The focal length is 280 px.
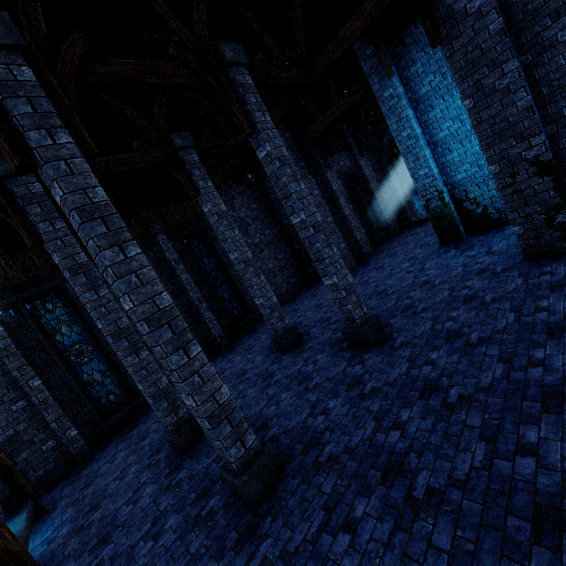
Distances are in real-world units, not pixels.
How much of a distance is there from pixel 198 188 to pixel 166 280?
5.19 m

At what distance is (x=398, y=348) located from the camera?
606 centimetres

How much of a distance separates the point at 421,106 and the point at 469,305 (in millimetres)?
7359

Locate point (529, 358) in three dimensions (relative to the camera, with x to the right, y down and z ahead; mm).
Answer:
(3610, 1108, 4148)

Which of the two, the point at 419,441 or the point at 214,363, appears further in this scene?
the point at 214,363

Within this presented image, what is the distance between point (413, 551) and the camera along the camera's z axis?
275 cm

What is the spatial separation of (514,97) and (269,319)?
787cm

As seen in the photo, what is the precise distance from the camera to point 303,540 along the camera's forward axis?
3355mm

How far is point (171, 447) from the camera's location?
6.84 meters

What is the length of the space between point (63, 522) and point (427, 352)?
344 inches

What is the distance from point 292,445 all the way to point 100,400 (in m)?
8.42

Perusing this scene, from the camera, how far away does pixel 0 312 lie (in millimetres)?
8742

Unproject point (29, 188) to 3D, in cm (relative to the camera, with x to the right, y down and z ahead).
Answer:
(-516, -192, 576)

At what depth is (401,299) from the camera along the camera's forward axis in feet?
27.4

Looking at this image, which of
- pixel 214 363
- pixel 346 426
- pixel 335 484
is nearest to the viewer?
pixel 335 484

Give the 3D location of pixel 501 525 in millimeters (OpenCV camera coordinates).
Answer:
(2008, 2227, 2596)

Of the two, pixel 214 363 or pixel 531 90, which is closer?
pixel 531 90

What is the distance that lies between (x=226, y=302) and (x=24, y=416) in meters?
7.94

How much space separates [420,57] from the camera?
9.07 meters

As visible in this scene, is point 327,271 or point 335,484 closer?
point 335,484

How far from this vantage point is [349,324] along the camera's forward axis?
6906 millimetres

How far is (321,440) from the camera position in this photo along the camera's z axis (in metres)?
4.70

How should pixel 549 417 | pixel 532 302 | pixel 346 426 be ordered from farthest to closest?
pixel 532 302 > pixel 346 426 > pixel 549 417
